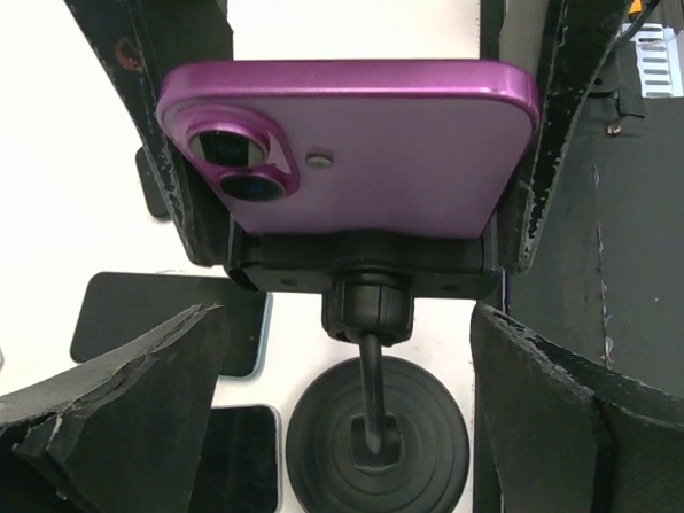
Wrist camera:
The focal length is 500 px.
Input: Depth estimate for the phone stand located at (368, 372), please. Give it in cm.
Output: 15.1
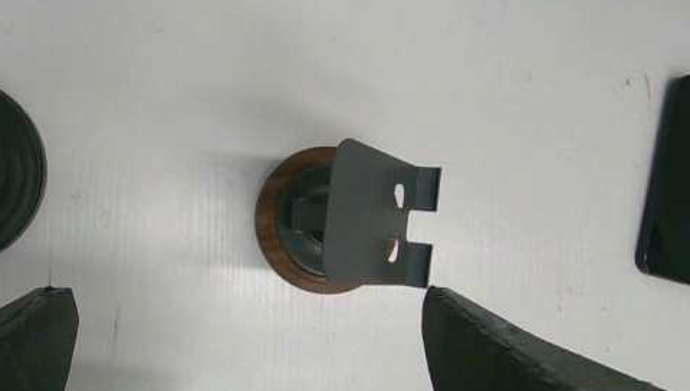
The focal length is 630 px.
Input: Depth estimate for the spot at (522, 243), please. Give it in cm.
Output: 44.9
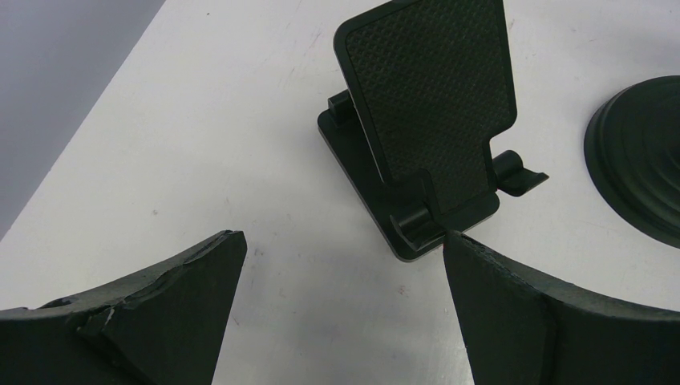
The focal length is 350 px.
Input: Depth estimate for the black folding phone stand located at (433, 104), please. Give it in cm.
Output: 14.6
